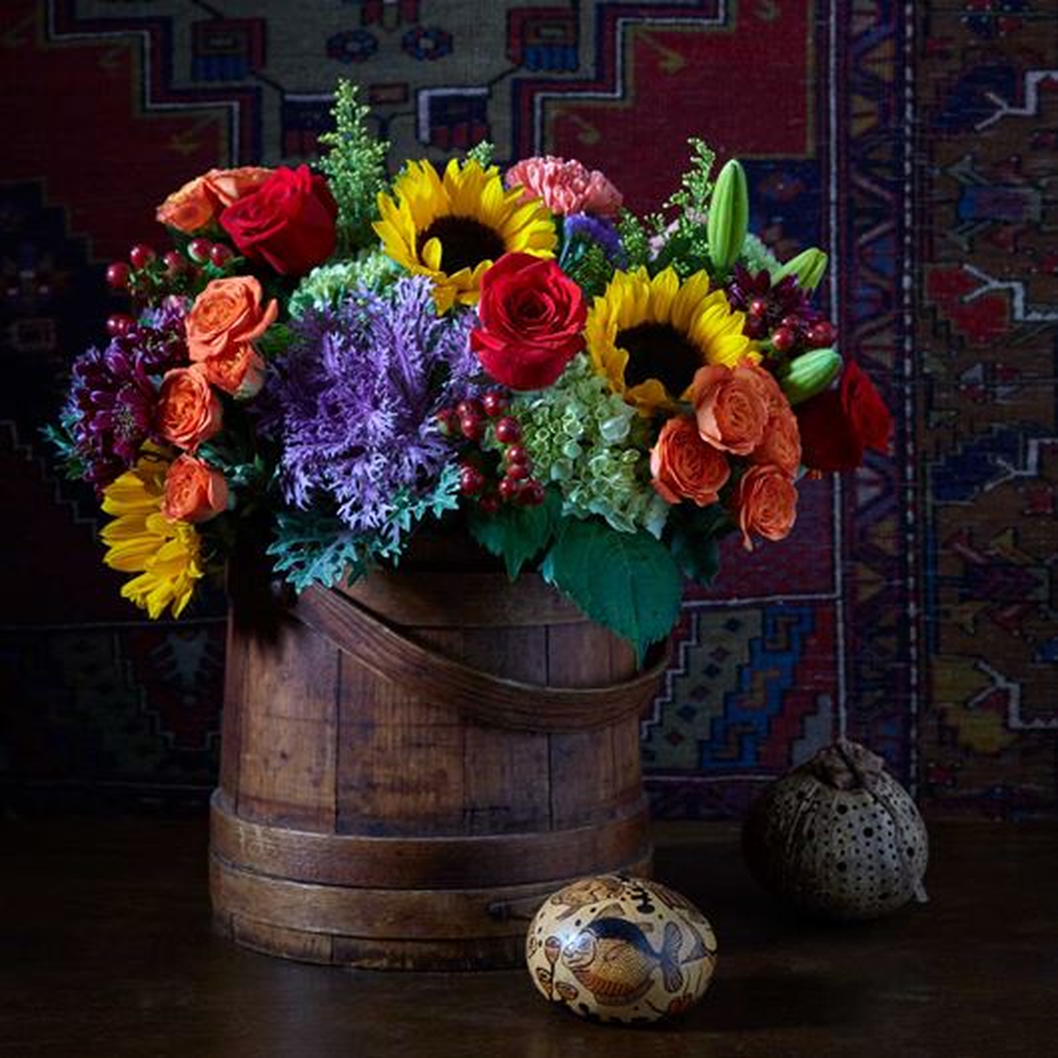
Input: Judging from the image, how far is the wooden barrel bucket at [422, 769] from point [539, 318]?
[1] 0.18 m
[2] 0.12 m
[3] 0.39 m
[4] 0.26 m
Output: 4
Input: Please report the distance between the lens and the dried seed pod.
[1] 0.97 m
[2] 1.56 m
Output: 2
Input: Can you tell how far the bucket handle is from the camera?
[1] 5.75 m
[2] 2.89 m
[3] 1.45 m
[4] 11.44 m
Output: 3
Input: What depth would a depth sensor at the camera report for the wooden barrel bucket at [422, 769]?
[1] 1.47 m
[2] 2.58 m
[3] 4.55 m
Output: 1
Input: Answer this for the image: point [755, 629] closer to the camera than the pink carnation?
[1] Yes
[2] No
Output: 2
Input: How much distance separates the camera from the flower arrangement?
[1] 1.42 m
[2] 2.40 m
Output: 1
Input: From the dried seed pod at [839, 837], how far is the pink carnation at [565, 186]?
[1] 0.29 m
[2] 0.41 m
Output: 2
